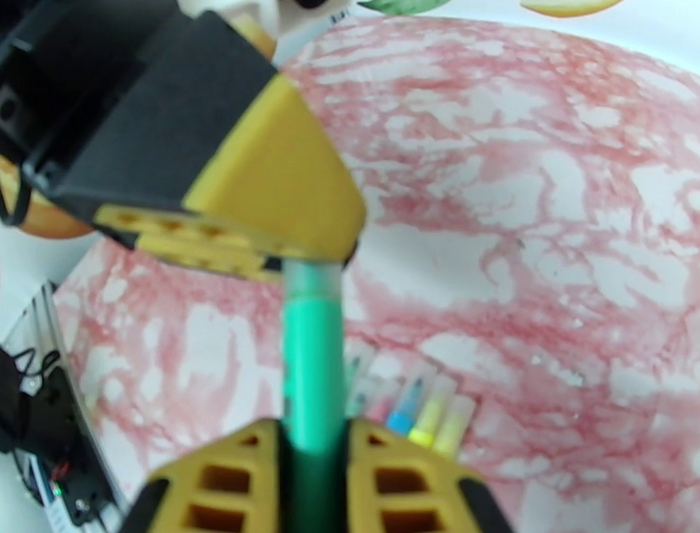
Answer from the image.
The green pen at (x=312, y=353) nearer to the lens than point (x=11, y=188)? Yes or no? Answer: yes
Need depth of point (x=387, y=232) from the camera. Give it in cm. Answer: 31.5cm
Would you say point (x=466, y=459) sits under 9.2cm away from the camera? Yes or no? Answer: no
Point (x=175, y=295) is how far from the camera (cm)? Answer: 36.1cm
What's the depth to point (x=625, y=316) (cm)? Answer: 20.8cm
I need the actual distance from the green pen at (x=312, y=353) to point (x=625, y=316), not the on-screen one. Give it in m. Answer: 0.225m
